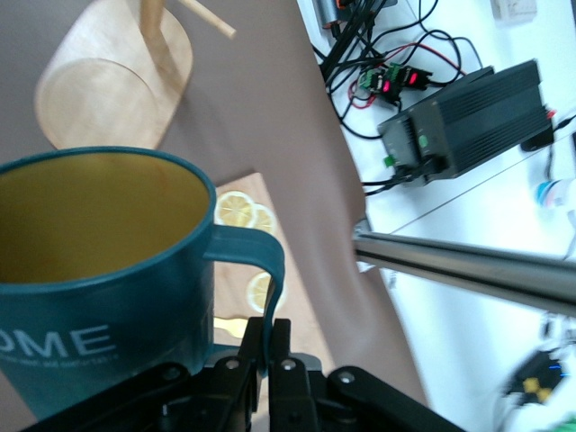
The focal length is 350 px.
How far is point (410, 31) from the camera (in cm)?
61.3
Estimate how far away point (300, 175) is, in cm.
52.4
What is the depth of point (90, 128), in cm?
40.5
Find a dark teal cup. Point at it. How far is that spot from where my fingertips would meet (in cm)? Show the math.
Where the fingertips would meet: pixel (268, 351), depth ~ 16.4 cm
Dark teal cup: pixel (112, 242), depth ~ 16.0 cm
Forward = object depth - fingertip depth = 16.0 - 16.4 = -0.4 cm
Right of the fingertips ~ -7.2 cm
Down from the fingertips ~ -5.2 cm
Straight-line distance = sqrt(forward**2 + right**2 + down**2) = sqrt((-0.4)**2 + (-7.2)**2 + (-5.2)**2) = 8.9 cm
